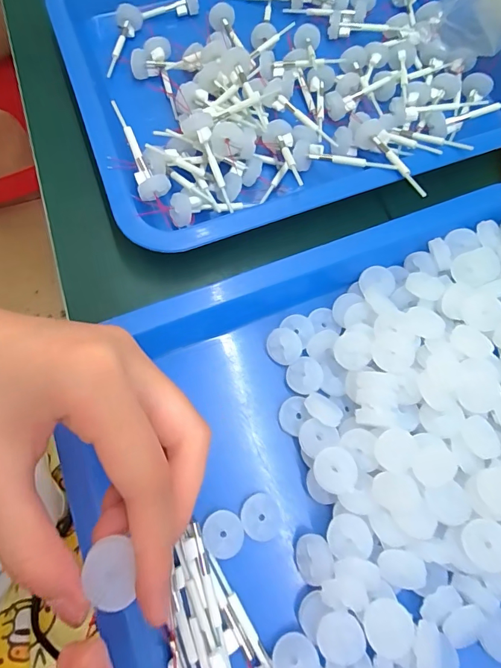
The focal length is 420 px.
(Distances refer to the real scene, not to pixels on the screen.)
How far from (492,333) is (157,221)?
203 millimetres

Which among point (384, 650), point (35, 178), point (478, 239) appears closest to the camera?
point (384, 650)

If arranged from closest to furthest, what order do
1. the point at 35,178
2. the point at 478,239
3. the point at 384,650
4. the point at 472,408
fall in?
the point at 384,650, the point at 472,408, the point at 478,239, the point at 35,178

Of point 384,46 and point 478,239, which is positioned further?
point 384,46

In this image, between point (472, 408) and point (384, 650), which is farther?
point (472, 408)

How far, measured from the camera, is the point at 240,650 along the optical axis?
0.229 meters

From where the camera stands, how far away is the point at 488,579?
0.234 meters

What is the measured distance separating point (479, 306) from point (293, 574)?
17.4cm

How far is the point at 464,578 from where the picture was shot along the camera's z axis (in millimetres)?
238

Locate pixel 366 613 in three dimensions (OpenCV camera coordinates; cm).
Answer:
(5.1, 12.3, 22.1)

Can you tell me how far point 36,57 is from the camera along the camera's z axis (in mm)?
498

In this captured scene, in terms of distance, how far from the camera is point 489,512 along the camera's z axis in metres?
0.227

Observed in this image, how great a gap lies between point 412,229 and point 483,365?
3.43 inches

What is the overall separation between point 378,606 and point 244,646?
0.216ft

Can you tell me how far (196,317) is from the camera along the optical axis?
256 millimetres

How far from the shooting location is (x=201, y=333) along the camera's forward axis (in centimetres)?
25.9

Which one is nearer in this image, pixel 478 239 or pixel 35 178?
pixel 478 239

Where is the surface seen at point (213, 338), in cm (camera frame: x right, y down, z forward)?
(-2.4, 0.0, 26.1)

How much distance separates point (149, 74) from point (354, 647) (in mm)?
370

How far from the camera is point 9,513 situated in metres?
0.142

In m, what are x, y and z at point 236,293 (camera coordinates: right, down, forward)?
(-0.009, -0.025, 0.239)

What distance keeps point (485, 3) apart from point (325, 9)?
4.65 inches

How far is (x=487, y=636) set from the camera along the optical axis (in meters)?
0.237
